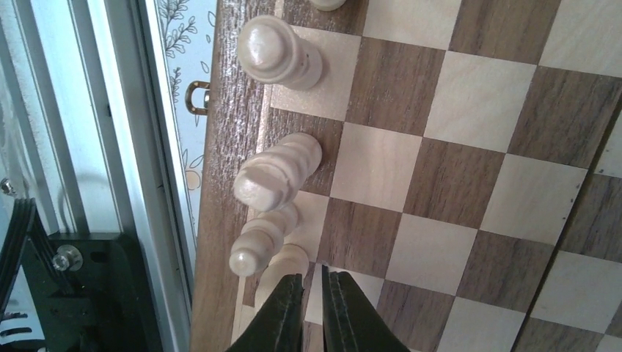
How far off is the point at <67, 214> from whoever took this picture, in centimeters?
17.7

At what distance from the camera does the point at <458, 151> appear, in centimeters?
11.6

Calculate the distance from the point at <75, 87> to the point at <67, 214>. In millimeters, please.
72

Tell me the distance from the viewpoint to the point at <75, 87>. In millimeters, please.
157

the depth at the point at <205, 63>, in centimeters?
14.8

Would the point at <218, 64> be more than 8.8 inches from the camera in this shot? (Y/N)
N

